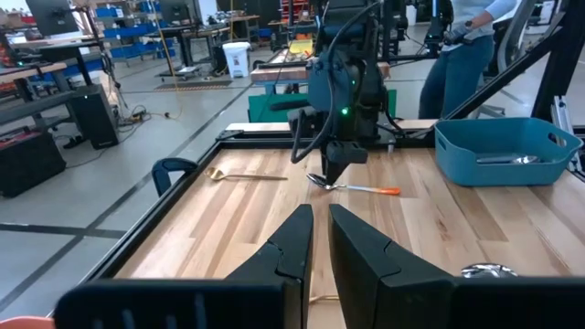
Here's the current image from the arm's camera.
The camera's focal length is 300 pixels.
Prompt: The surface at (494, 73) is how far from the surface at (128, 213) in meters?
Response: 3.17 m

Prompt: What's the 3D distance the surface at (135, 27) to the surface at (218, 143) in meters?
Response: 5.18 m

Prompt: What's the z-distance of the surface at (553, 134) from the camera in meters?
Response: 0.53 m

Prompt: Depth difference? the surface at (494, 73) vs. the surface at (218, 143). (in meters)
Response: 1.82 m

